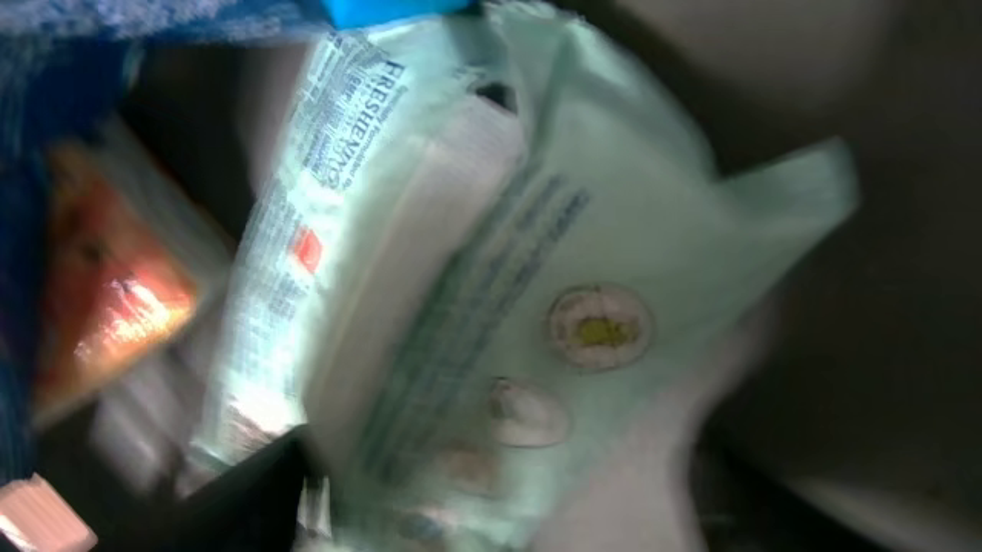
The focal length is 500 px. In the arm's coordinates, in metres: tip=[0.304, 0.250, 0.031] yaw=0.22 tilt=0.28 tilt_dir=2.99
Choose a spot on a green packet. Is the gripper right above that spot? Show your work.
Green packet: at (629, 247)
Going straight down, the gripper lands at: (491, 449)
Offset right in the picture ≈ 0.022 m
Offset up in the picture ≈ 0.041 m
Picture right, in the arm's axes = (cos(yaw), sin(yaw)) = (cos(0.22), sin(0.22)) = (0.976, 0.218)
Picture up, in the arm's axes = (-sin(yaw), cos(yaw)) = (-0.218, 0.976)
Move = offset right * picture right + offset up * picture up = 0.022 * (0.976, 0.218) + 0.041 * (-0.218, 0.976) = (0.013, 0.045) m
New position = tip + move = (0.304, 0.250) + (0.013, 0.045) = (0.317, 0.295) m
Distance to move = sqrt(0.013^2 + 0.045^2) = 0.047 m
Lined up (within 0.02 m)? 0.047 >= 0.02, so no
